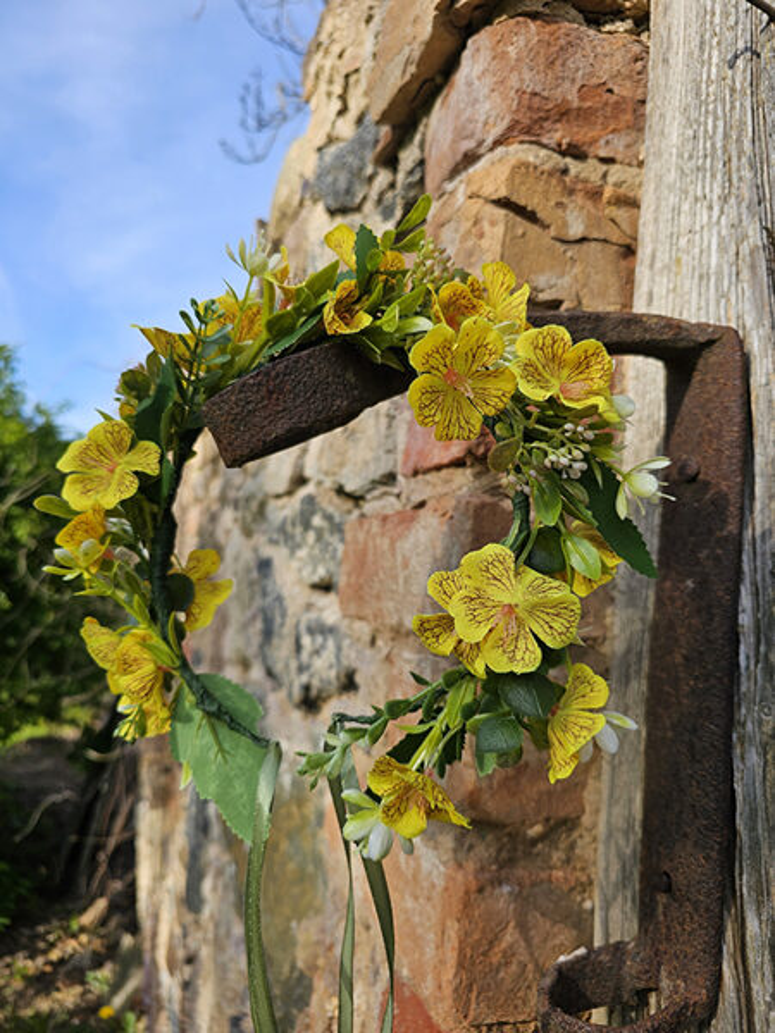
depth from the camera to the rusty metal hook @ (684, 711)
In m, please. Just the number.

0.498

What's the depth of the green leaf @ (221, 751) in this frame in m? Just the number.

0.502

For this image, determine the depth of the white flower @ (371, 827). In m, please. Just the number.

0.431

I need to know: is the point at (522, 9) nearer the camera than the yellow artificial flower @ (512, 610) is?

no

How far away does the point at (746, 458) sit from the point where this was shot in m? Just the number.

0.499

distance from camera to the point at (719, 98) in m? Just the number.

0.537

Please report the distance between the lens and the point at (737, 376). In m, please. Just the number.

0.496

